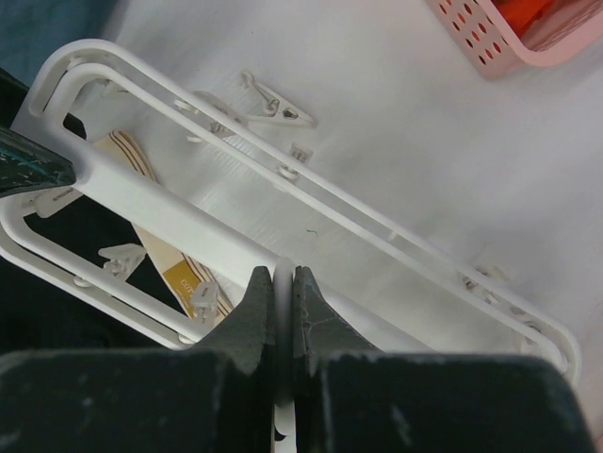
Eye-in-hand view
The point at 24,199 and the point at 442,81: which of them is farther from the lens?
(A) the point at 24,199
(B) the point at 442,81

(B)

Guess how far the point at 204,220 is from the lens.
(A) 23 cm
(B) 14 cm

(A)

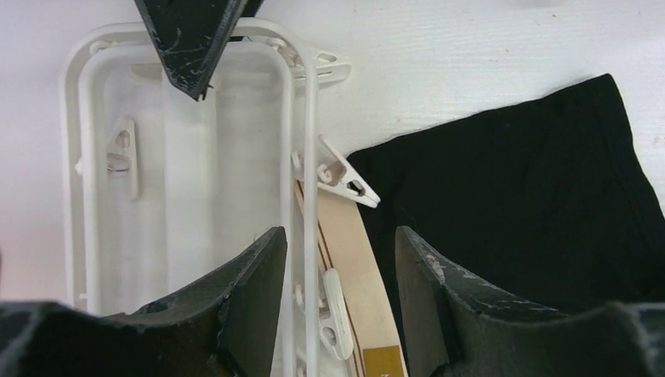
Guess how far the point at 575,268 is from the lens.
(A) 22 cm
(B) 12 cm

(A)

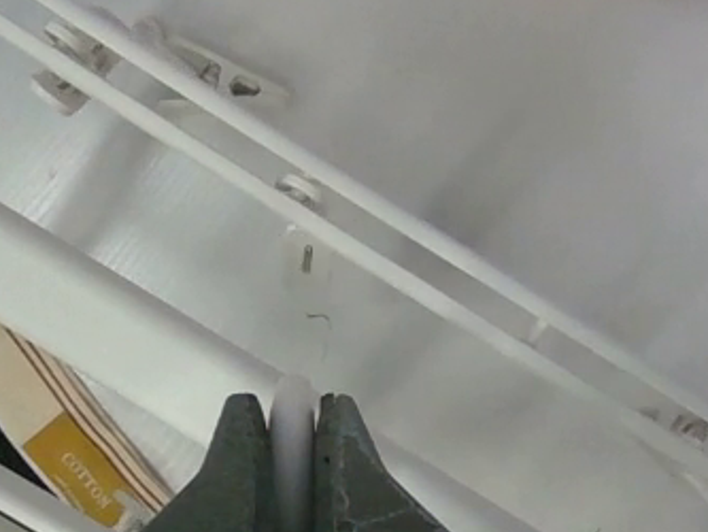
Guess how far the point at 309,511 is from the lens.
(A) 5 cm
(B) 10 cm

(B)

